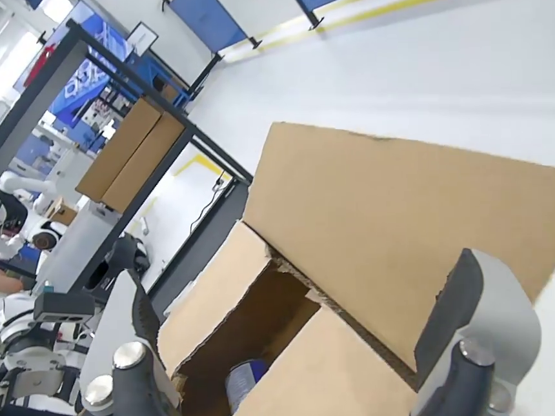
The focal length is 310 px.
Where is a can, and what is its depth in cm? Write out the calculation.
Position in the image: (244, 375)
Edge pixels: (227, 397), (257, 359)
Apparent size = sqrt((257 - 227)^2 + (397 - 359)^2) = 48 px
Actual size ≈ 5.6 cm
Depth = focal length * actual size / apparent size = 310 * 5.6 / 48 = 36.2 cm
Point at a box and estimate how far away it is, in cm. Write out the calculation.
Position in the image: (167, 129)
Edge pixels: (110, 207), (174, 119)
Apparent size = sqrt((174 - 110)^2 + (207 - 119)^2) = 109 px
Actual size ≈ 29.3 cm
Depth = focal length * actual size / apparent size = 310 * 29.3 / 109 = 83.3 cm
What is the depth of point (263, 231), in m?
0.325
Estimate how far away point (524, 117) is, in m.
1.055
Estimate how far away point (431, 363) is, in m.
0.085
